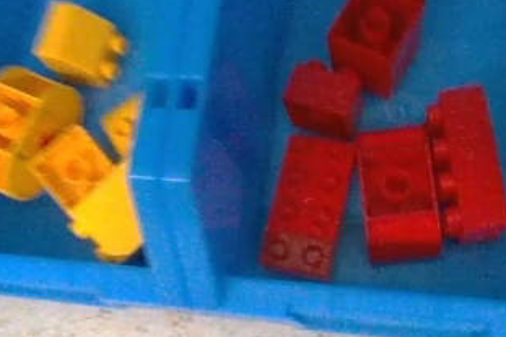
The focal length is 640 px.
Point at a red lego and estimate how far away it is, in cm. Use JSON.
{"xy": [309, 207], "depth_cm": 29.0}
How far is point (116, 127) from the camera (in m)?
0.322
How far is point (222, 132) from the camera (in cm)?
23.5
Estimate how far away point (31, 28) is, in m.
0.355
